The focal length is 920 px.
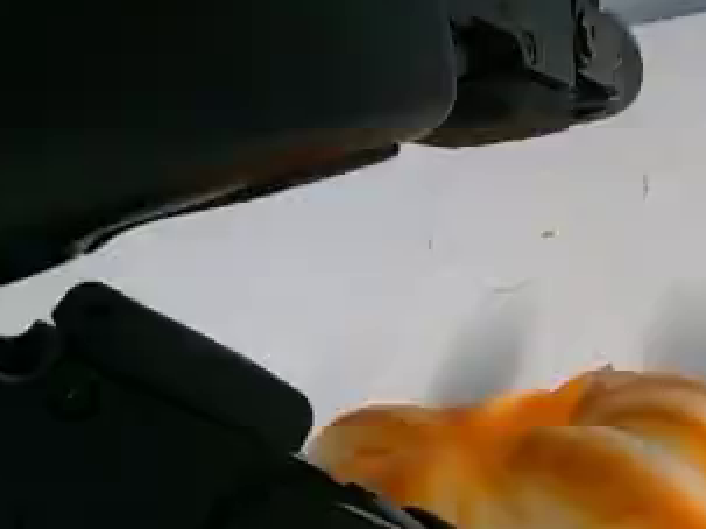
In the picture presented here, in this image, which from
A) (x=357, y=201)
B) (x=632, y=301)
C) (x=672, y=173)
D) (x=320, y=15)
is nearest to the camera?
(x=320, y=15)

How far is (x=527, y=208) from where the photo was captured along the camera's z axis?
32.3cm

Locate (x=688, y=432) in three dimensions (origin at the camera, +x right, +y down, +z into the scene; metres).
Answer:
(0.062, 0.031, 0.162)

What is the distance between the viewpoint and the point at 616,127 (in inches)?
13.69

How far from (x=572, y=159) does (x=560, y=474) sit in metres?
0.208

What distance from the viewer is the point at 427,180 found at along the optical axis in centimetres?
37.5

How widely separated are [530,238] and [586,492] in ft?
0.544

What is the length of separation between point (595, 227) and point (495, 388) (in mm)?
76

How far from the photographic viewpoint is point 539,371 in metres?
0.248

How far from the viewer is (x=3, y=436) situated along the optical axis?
8.1 cm

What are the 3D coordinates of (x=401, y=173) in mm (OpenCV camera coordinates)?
(21, -37, 388)

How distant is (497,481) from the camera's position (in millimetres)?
154

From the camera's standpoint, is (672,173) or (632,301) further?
(672,173)

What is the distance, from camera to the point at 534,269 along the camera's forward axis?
0.291 meters

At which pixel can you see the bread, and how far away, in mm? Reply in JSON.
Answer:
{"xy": [609, 518], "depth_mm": 146}

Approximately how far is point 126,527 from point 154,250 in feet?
1.121

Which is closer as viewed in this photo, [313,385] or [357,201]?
[313,385]

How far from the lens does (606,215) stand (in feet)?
0.982
